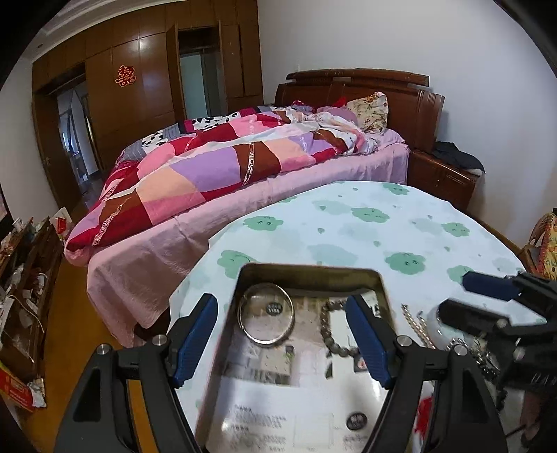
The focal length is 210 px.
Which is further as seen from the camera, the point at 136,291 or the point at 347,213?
the point at 136,291

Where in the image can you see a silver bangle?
(266, 313)

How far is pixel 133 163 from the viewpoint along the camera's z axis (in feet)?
3.448

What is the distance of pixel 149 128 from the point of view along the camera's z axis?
7.284ft

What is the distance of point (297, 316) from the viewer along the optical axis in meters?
0.218

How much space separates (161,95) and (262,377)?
3.242m

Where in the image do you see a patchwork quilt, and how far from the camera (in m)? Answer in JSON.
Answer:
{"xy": [195, 163], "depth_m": 0.725}

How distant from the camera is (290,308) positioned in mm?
226

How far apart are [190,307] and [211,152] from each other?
717 mm

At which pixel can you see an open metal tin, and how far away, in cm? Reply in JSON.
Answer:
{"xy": [306, 313], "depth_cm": 22.0}

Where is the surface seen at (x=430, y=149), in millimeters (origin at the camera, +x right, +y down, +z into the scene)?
(1077, -649, 1157)

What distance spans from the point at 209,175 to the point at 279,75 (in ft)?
8.969

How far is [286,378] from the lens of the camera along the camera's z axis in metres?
0.164

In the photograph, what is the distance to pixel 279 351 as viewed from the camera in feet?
0.613

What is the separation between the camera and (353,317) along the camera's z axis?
0.329 feet

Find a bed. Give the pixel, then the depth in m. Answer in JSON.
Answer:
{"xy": [243, 181], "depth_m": 0.789}

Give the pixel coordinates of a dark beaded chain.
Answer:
(331,330)

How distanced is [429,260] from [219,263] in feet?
1.003

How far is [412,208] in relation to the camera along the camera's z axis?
366mm

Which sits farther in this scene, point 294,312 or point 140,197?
point 140,197

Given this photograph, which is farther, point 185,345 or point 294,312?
point 294,312

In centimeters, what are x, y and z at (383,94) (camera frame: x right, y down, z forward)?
(78.6, -111.0, 122.0)
